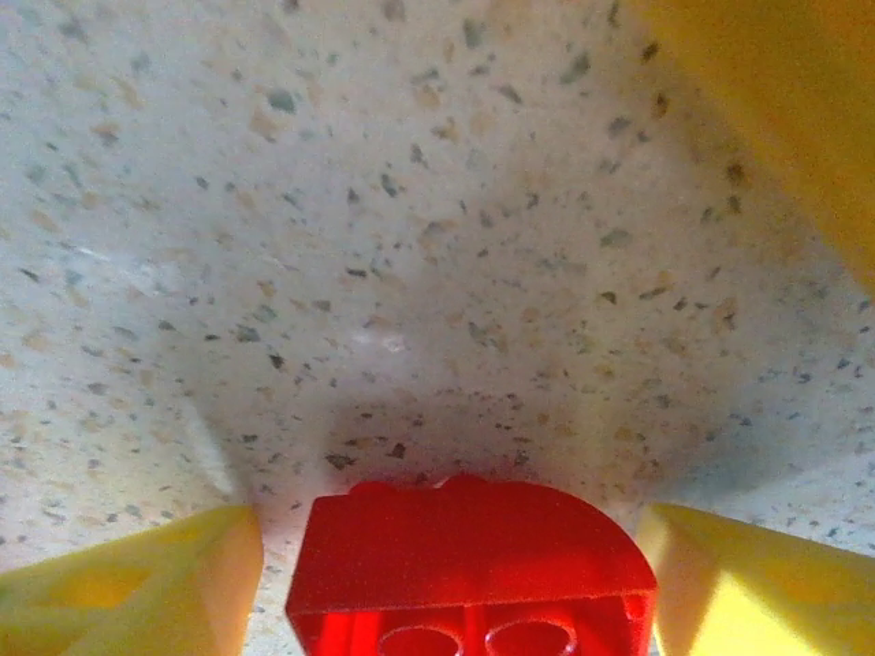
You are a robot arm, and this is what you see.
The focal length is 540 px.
The gap between the jaw tips and the small red lego located at [469, 566] is about 2 centimeters.
